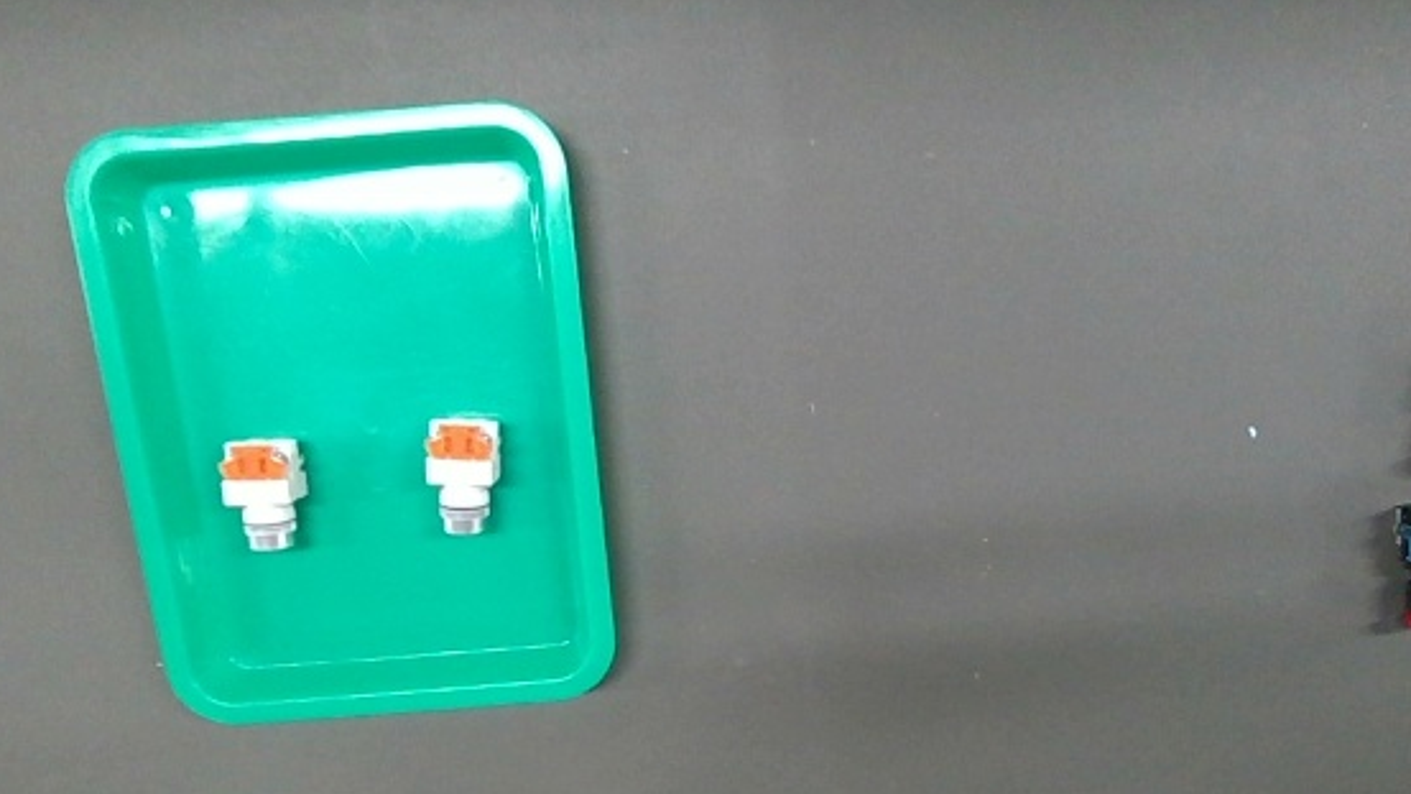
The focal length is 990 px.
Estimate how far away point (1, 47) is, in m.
0.523
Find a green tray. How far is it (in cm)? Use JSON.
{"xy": [330, 282], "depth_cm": 55.4}
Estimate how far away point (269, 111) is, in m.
0.533
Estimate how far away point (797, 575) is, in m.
0.599
